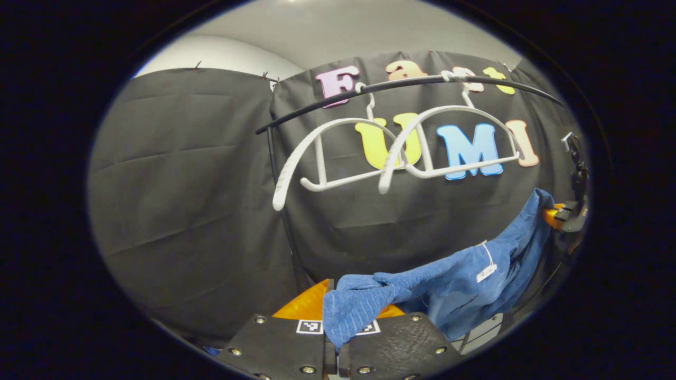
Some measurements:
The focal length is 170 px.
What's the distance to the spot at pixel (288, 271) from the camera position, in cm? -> ~84.2 centimetres.
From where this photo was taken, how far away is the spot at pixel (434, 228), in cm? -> ~67.3 centimetres.
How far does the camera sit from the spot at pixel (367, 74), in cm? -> ~76.7 centimetres.
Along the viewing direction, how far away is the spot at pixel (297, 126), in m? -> ~0.918 metres.
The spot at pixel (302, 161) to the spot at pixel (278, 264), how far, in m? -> ~0.657 metres.
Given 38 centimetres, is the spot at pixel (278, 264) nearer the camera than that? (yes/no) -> No.
